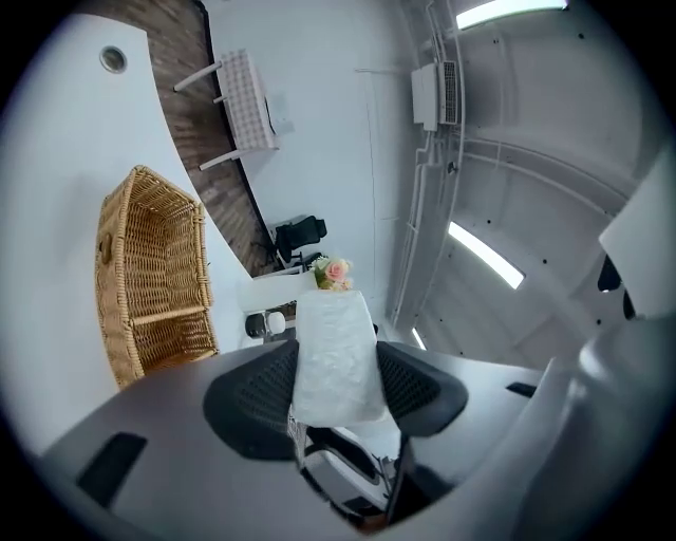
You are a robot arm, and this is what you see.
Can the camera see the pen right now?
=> no
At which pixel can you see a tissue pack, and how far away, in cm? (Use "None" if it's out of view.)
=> [335, 360], 7 cm
